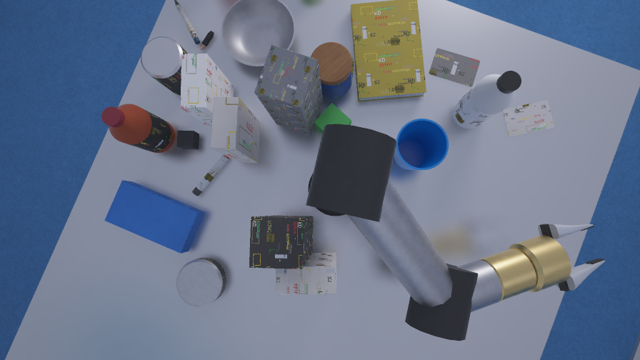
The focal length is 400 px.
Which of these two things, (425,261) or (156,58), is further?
(156,58)

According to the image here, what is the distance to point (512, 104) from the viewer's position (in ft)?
2.469

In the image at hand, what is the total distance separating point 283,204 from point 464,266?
35.5 cm

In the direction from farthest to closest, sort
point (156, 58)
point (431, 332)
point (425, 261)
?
1. point (156, 58)
2. point (431, 332)
3. point (425, 261)

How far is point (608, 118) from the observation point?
0.743 meters

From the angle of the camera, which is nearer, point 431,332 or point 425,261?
point 425,261

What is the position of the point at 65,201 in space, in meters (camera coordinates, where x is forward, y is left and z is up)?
(1.409, 0.902, -0.077)

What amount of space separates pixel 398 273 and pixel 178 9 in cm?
66.5

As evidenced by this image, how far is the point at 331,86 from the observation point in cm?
69.2

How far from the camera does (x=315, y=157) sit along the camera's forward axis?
76.1 cm

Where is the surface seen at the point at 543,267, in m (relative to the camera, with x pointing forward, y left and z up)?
(0.514, -0.289, -0.113)

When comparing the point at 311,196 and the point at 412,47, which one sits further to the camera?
the point at 412,47

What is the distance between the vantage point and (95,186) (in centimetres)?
77.5

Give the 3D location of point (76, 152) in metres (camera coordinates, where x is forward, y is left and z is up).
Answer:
(1.422, 0.869, 0.098)

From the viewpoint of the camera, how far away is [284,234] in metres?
0.535

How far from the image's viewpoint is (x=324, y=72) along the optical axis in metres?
0.676

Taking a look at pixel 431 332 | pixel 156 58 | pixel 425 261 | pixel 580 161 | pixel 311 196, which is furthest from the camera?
pixel 580 161

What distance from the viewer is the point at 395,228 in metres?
0.412

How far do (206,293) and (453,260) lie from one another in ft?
1.485

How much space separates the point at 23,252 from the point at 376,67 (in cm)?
140.3

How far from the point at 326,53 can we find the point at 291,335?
1.672 feet

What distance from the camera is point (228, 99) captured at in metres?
0.600

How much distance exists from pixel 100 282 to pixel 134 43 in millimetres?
1005
